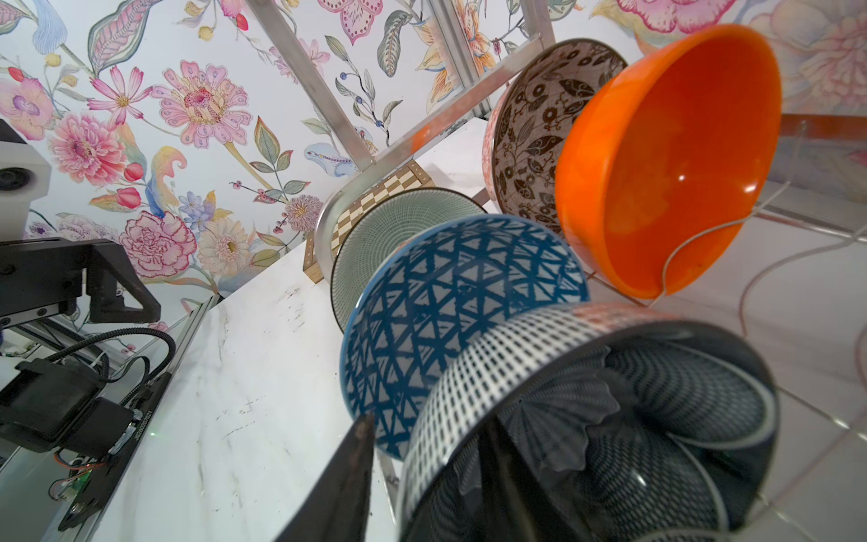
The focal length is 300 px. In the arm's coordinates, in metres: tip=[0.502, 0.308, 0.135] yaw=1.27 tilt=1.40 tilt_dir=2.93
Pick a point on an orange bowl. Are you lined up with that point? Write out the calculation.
Orange bowl: pixel (666, 156)
Where the gripper would land if lowered vertically: (528, 535)
Offset right in the picture ≈ 0.135 m
Offset up in the picture ≈ 0.121 m
Picture right, in the arm's axes = (cos(yaw), sin(yaw)) = (cos(1.27), sin(1.27)) = (0.296, 0.955)
Picture up, in the arm's axes = (-sin(yaw), cos(yaw)) = (-0.955, 0.296)
Move = offset right × picture right + offset up × picture up = 0.135 × (0.296, 0.955) + 0.121 × (-0.955, 0.296) = (-0.076, 0.165) m
New position = tip + move = (0.502, 0.308) + (-0.076, 0.165) = (0.426, 0.473) m
Distance to move = √((-0.076)² + 0.165²) = 0.182 m
Lined up (within 0.02 m)? 0.182 ≥ 0.02, so no
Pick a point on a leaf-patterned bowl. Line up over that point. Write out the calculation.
Leaf-patterned bowl: pixel (549, 95)
Where the gripper would land if lowered vertically: (528, 535)
Offset right in the picture ≈ 0.103 m
Offset up in the picture ≈ 0.197 m
Picture right, in the arm's axes = (cos(yaw), sin(yaw)) = (cos(1.27), sin(1.27)) = (0.296, 0.955)
Picture up, in the arm's axes = (-sin(yaw), cos(yaw)) = (-0.955, 0.296)
Move = offset right × picture right + offset up × picture up = 0.103 × (0.296, 0.955) + 0.197 × (-0.955, 0.296) = (-0.158, 0.157) m
New position = tip + move = (0.502, 0.308) + (-0.158, 0.157) = (0.344, 0.465) m
Distance to move = √((-0.158)² + 0.157²) = 0.223 m
Lined up before the move (within 0.02 m)? 0.223 ≥ 0.02, so no
